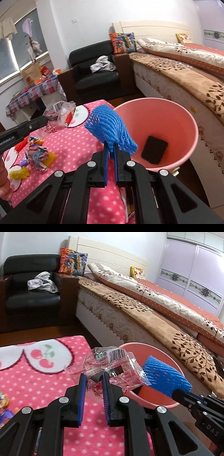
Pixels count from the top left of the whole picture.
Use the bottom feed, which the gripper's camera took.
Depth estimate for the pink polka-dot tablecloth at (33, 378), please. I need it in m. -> 0.209 meters
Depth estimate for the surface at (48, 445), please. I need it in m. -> 0.035 meters
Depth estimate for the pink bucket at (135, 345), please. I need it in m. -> 0.368 meters
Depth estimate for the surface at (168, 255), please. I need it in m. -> 2.250 meters
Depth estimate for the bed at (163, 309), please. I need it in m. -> 0.771 meters
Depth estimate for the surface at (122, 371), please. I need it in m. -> 0.140 meters
